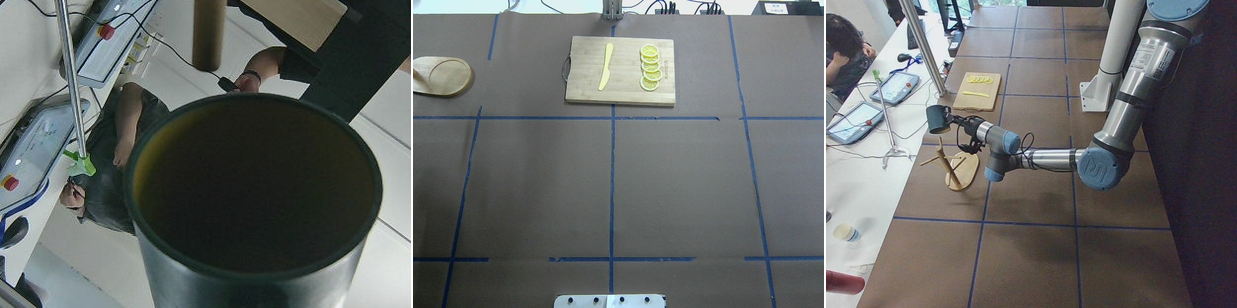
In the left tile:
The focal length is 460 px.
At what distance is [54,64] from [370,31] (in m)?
0.616

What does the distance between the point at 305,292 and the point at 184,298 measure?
0.108 ft

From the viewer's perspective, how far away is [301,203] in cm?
18.2

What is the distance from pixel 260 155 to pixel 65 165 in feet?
3.964

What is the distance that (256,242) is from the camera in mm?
200

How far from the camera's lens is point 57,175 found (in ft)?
4.349

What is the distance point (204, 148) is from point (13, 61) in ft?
2.192

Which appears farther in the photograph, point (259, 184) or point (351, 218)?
point (259, 184)

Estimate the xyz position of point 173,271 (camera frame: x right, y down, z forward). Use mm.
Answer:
(-8, 31, 123)

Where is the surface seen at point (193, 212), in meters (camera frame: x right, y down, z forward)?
(-0.005, 0.024, 0.189)

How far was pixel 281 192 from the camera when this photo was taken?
0.184m

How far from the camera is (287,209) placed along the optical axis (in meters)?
0.186

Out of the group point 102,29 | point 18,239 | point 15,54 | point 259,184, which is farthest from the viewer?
point 18,239

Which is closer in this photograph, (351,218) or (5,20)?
(351,218)

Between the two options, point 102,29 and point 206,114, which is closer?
point 206,114

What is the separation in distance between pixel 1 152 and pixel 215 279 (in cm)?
90.7

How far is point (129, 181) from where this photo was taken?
149 mm

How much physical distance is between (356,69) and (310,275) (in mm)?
885

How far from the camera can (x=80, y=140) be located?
1.044 metres

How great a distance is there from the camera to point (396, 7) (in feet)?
2.781

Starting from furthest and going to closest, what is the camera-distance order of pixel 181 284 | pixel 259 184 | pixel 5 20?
pixel 5 20, pixel 259 184, pixel 181 284

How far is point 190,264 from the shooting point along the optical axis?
4.64 inches

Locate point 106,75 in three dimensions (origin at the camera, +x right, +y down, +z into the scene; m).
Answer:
(-0.230, -0.182, 1.065)
